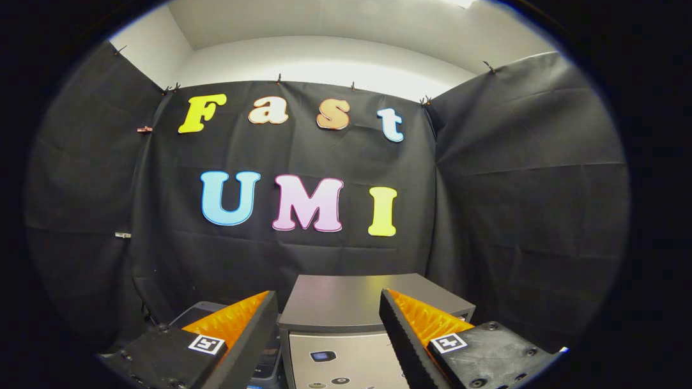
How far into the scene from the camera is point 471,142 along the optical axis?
966mm

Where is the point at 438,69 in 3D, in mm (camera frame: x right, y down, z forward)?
(943, -1455, 1589)

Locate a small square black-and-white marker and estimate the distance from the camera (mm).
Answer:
(447, 342), 61 mm

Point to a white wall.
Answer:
(326, 57)

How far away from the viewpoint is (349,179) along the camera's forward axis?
1.108m

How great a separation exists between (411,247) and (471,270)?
37.3 cm

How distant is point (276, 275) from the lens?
0.902m

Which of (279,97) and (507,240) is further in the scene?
(279,97)

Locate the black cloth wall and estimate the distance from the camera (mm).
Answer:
[299, 255], 959 mm

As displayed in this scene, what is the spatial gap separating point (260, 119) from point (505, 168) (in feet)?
4.255

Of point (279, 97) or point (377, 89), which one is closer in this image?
point (279, 97)

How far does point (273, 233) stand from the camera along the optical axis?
3.121 feet

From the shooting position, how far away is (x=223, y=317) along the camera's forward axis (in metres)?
0.085

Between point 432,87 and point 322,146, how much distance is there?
1.210 meters

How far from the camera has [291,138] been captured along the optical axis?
42.43 inches

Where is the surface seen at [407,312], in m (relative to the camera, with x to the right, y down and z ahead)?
(0.041, 0.083, 0.108)

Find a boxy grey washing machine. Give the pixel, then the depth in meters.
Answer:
(343, 343), 0.257 meters

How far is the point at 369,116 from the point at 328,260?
0.991m

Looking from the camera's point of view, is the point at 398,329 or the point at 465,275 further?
the point at 465,275

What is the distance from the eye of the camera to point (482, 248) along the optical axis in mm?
820

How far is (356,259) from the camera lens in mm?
1027
